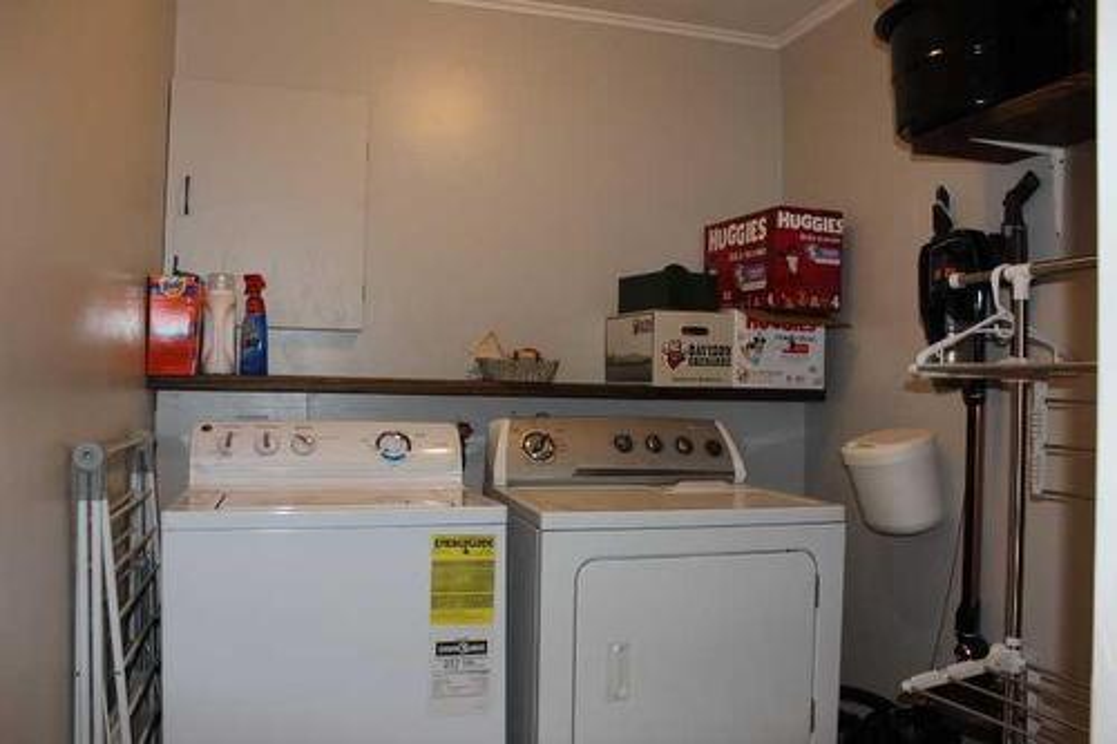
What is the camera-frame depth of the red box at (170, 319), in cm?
235.7
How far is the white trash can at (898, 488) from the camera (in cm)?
222.9
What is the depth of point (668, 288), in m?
2.719
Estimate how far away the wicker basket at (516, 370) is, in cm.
256.1
